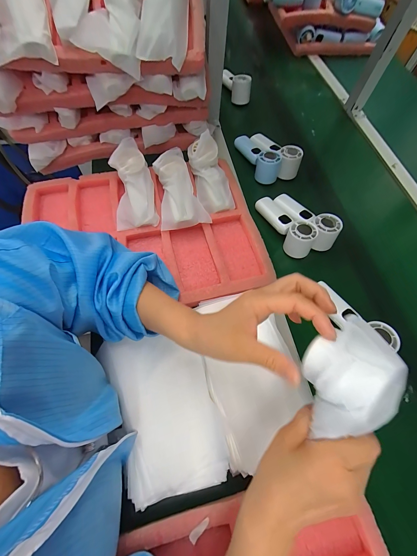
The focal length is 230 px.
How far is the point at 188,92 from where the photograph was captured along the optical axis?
44.6cm

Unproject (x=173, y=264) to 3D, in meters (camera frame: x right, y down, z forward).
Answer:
(-0.066, -0.026, 0.439)

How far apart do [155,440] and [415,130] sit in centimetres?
244.6

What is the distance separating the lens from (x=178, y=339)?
25.5 centimetres

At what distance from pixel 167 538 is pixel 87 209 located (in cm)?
53.8

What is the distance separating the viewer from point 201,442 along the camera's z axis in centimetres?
31.8

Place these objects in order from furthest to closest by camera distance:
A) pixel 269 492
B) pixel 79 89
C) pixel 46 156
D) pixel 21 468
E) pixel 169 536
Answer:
pixel 46 156
pixel 79 89
pixel 169 536
pixel 269 492
pixel 21 468

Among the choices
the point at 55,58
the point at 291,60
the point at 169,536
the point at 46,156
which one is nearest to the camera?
the point at 169,536

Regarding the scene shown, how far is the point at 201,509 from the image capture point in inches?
11.37

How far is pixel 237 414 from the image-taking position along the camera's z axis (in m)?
0.327

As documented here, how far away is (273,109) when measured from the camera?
0.947 metres

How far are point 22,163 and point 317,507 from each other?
1044mm

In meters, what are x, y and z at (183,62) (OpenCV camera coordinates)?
(-0.042, -0.365, 0.395)

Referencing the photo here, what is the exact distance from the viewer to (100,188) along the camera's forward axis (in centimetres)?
50.7

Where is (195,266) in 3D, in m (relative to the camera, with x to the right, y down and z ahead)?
(-0.024, -0.021, 0.445)

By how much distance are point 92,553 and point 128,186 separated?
0.491 m

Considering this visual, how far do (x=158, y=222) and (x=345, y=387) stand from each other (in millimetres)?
392

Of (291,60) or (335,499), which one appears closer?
(335,499)

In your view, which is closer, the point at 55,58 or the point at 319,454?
the point at 319,454

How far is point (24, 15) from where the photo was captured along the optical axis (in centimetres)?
40.8

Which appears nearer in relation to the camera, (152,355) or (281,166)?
(152,355)

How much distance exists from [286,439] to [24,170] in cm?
100.3

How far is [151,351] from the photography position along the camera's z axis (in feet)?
1.221
